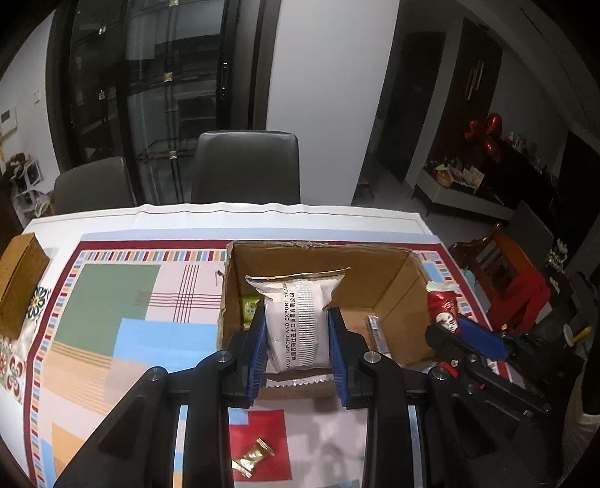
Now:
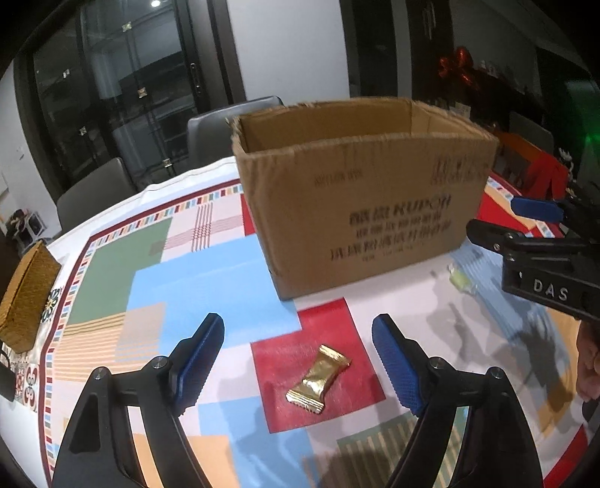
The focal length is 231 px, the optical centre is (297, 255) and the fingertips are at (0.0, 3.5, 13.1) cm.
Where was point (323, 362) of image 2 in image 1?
[257, 451]
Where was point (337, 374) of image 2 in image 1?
[264, 459]
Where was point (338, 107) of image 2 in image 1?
[331, 252]
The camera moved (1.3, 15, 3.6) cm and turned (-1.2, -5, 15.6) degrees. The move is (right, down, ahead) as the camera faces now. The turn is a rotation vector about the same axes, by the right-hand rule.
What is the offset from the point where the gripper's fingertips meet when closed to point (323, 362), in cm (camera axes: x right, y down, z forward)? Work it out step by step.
Match in image 1: (257, 451)
Lens distortion: too large to triangulate
Depth ≈ 17.4 cm
Right of the camera ≈ 2.2 cm
Down from the camera ≈ 8.8 cm
Offset = (right, down, depth) − fingertips = (2.2, 8.8, 17.4) − (0.0, 3.5, 13.1) = (2.2, 5.3, 4.3) cm
Between the fingers? no
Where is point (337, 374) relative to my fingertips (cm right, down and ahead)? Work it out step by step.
Match in image 1: (264, 459)
Lens distortion: too large to triangulate
Depth ≈ 16.9 cm
Right of the camera ≈ 3.3 cm
Down from the camera ≈ 9.7 cm
Offset = (right, down, depth) − fingertips = (3.3, 9.7, 16.9) − (0.0, 3.5, 13.1) = (3.3, 6.2, 3.8) cm
Between the fingers? no
